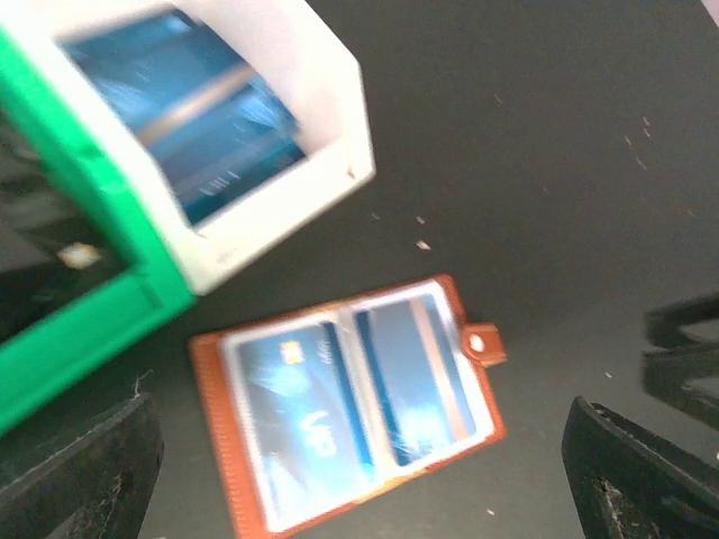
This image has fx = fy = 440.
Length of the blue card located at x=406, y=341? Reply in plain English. 0.083 m or so.
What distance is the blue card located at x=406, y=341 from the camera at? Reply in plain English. I'd estimate 0.250 m.
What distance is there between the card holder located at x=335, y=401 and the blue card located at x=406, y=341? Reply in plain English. About 0.053 m, straight-line.
